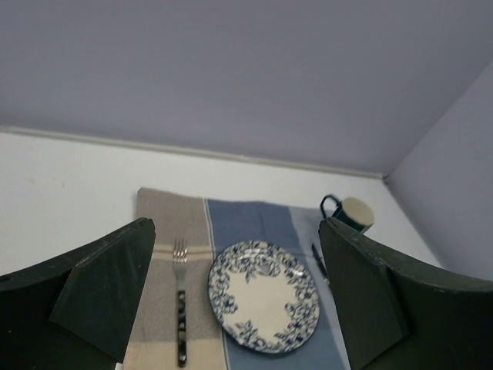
[request] how much further forward from the gripper tips to the plate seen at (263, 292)
(A) 25 cm
(B) 51 cm
(C) 12 cm
(D) 6 cm
[reply] (C)
[request] By how much, and which way, is the plate off to the side of the gripper?
(A) left: 3 cm
(B) right: 3 cm
[reply] (B)
